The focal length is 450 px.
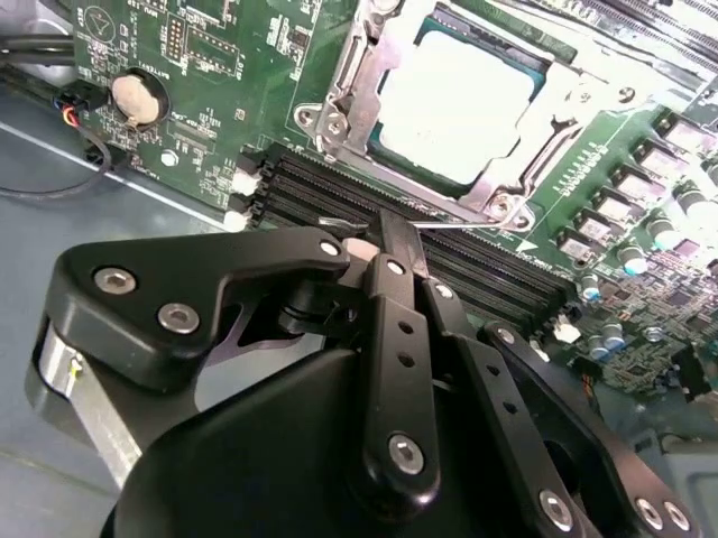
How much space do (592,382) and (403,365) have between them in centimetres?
17.4

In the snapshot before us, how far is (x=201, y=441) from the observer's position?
0.198 feet

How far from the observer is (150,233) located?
19.1 centimetres

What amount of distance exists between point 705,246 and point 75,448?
0.227 m

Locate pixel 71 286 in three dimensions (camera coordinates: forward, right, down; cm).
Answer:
(6.9, -4.5, 0.3)

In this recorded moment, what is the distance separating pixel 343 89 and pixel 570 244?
4.12 inches

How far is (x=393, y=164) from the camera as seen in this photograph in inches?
6.72

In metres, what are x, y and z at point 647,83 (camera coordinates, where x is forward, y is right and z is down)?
(0.137, 0.091, -0.057)

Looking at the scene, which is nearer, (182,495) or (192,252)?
(182,495)

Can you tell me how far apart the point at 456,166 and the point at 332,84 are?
53 millimetres

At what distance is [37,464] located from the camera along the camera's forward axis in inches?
4.90

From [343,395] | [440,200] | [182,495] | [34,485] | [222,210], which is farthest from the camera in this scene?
[222,210]

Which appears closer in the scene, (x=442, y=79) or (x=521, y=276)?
(x=442, y=79)

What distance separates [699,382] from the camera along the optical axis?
0.610 ft

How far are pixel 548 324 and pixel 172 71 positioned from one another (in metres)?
0.186

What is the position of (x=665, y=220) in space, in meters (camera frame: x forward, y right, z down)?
(0.163, 0.114, -0.017)

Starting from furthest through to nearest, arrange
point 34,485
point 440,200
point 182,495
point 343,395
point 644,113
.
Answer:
point 440,200, point 644,113, point 34,485, point 343,395, point 182,495

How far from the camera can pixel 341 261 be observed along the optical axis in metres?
0.114

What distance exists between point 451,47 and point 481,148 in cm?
3.6

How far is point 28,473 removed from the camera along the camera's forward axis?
123 mm

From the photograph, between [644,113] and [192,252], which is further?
[644,113]

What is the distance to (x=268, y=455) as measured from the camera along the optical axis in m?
0.063

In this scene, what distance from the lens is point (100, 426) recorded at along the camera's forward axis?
69mm
